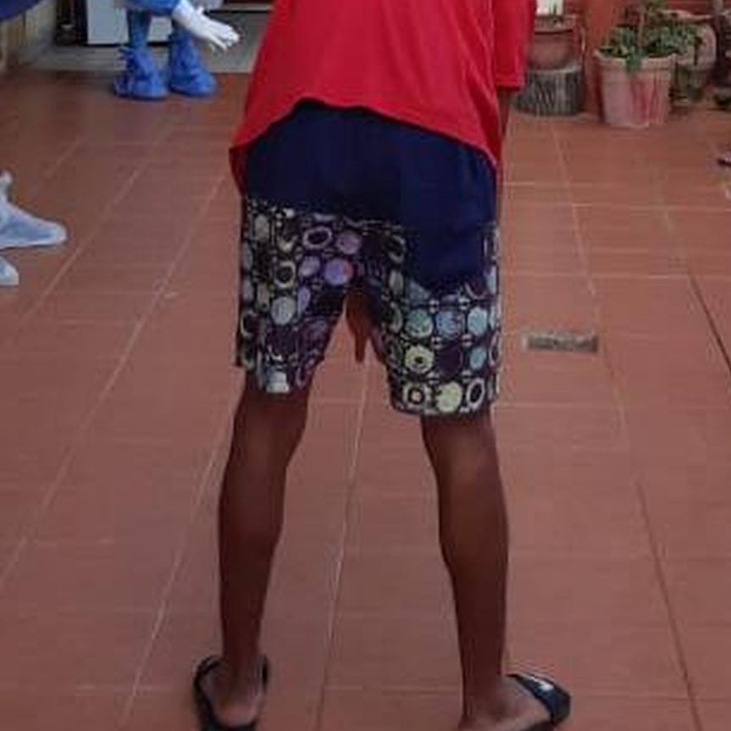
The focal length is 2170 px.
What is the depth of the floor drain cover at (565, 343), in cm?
603.9
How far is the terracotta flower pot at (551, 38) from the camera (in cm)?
965.6
